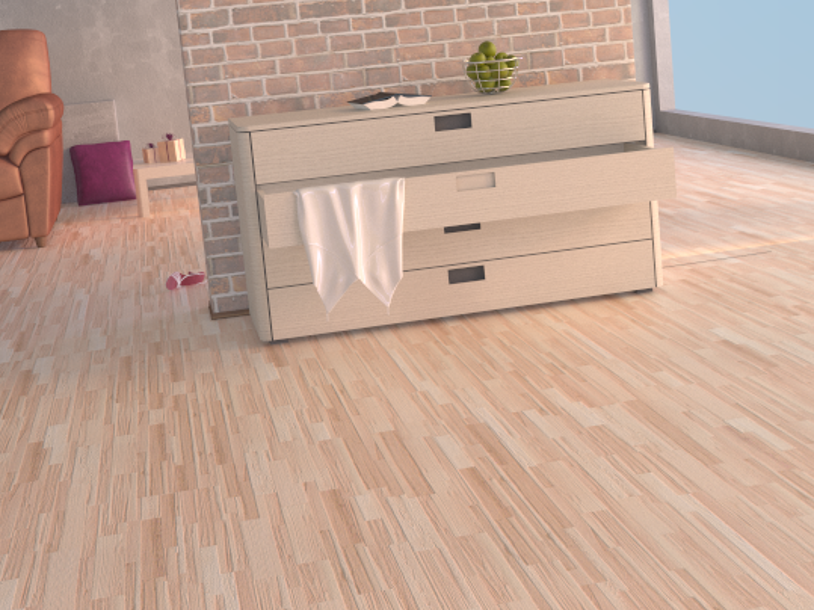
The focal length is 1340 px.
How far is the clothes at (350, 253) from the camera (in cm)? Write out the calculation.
Opposite edges: (328, 184), (328, 314)
True size ≈ 33.7 cm
Size in pixels = 314 - 184 = 130 px
Distance from the camera = focal length · true size / size in pixels = 1340 · 33.7 / 130 = 347.4 cm
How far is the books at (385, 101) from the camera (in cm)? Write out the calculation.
Opposite edges: (350, 103), (428, 96)
True size ≈ 22.5 cm
Size in pixels = √((428 - 350)² + (103 - 96)²) = 78 px
Distance from the camera = focal length · true size / size in pixels = 1340 · 22.5 / 78 = 386.5 cm
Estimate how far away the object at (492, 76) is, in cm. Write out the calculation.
Opposite edges: (465, 72), (516, 72)
True size ≈ 15.2 cm
Size in pixels = 516 - 465 = 51 px
Distance from the camera = focal length · true size / size in pixels = 1340 · 15.2 / 51 = 399.4 cm
